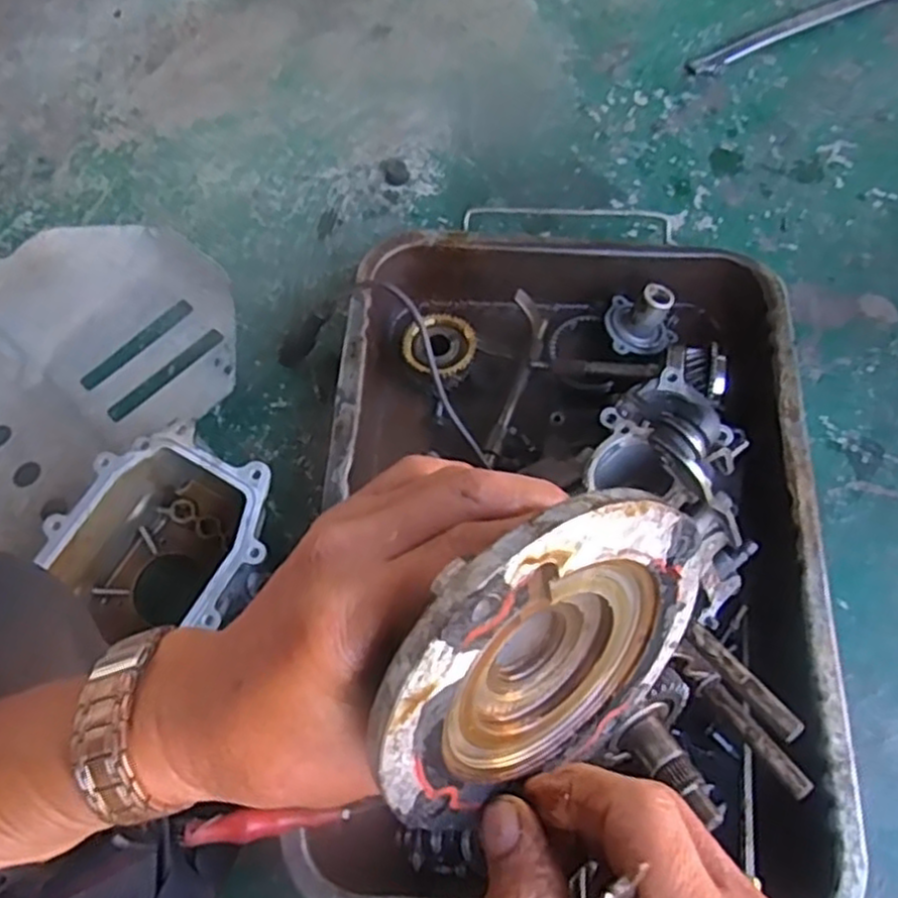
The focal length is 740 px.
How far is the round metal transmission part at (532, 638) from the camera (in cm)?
21.2
